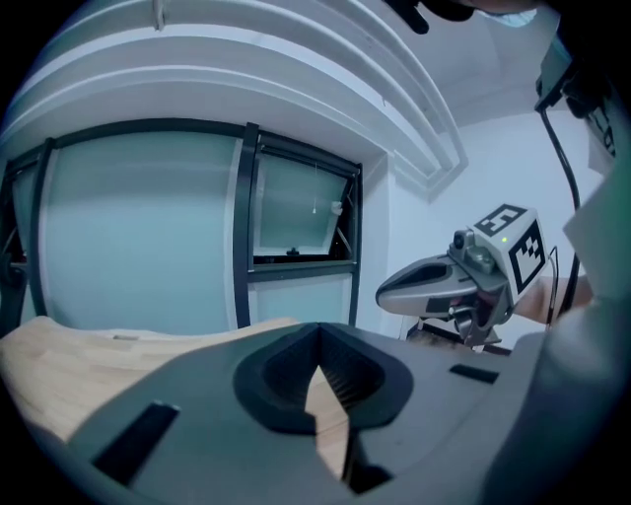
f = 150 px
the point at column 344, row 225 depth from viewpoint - 1241 millimeters.
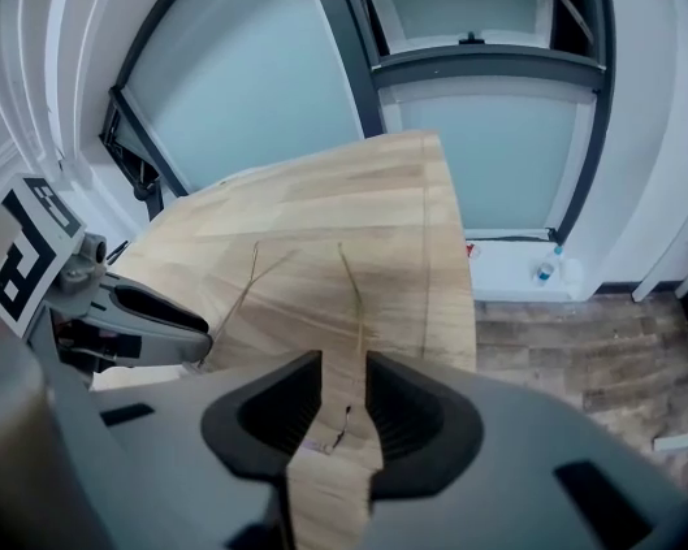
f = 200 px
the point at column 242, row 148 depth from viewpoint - 816 millimeters.
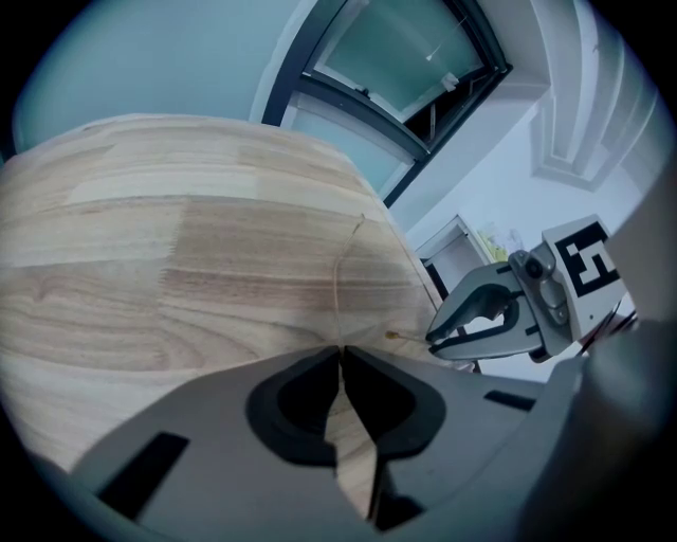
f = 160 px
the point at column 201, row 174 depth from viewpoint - 131 millimeters.
